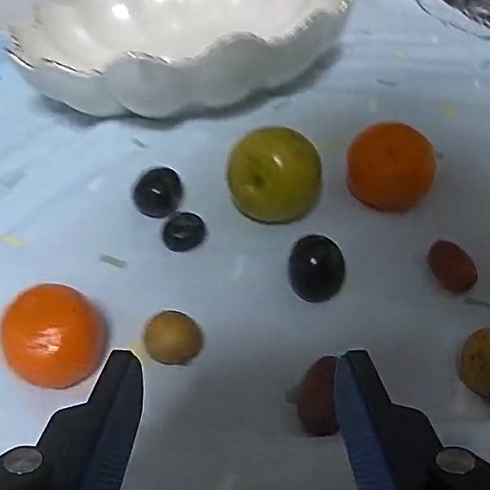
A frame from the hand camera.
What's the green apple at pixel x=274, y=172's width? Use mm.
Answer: 47
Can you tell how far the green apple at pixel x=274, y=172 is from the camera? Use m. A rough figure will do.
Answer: 0.25
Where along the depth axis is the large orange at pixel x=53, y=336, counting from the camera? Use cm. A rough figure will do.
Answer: 19
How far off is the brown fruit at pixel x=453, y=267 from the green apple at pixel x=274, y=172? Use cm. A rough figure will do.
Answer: 9
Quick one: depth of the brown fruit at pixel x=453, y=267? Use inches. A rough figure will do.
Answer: 9
